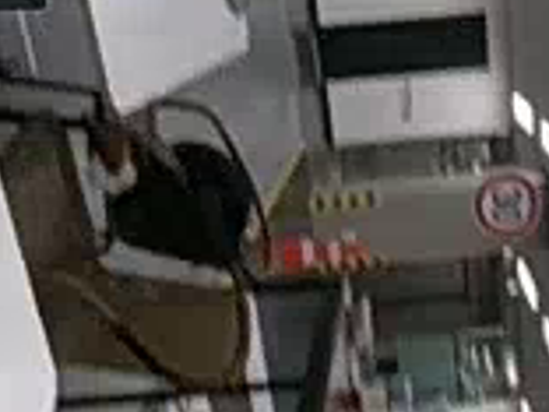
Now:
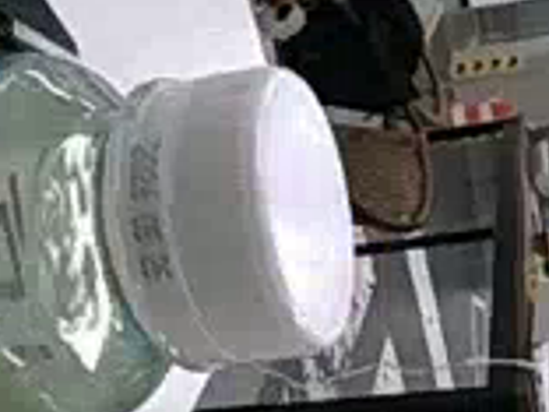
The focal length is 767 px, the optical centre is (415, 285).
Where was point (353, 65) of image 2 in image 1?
[183, 225]
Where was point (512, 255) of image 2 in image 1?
out of view
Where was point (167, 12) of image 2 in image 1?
out of view
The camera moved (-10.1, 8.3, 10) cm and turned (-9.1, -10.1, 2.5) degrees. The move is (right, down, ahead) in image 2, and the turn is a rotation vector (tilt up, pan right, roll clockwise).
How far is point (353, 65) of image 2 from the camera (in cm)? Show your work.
Same point in image 1: (183, 225)
Lens distortion: small
With the camera's turn undone = (183, 225) rotated by (9.1, 10.1, -2.5) degrees = (316, 111)
Disparity in y = 111 - 65 = 46 px
Pixels from centre = 111 - 285 = -174 px
Depth = (focal length * move down - pixels from centre * move ahead) / disparity = (767 * 8.3 - (-174) * 10) / 46 = (6366.1 - (-1740)) / 46 = 8106.1 / 46 = 176.2 cm
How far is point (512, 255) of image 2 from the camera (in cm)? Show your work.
Same point in image 1: out of view, so can't triangulate
Estimated depth: about 131.3 cm
